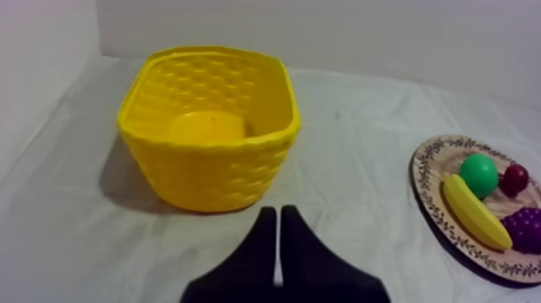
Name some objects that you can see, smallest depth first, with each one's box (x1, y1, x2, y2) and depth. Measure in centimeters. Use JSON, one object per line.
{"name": "yellow basket", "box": [118, 47, 300, 212], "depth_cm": 29.4}
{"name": "purple toy grapes", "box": [501, 207, 541, 254], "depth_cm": 32.2}
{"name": "yellow toy banana", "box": [444, 174, 512, 251], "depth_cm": 35.0}
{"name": "green toy fruit", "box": [459, 154, 499, 200], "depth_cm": 38.9}
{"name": "red toy cherry", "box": [500, 164, 529, 197], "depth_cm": 40.7}
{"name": "decorated round plate", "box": [411, 135, 541, 284], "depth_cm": 47.6}

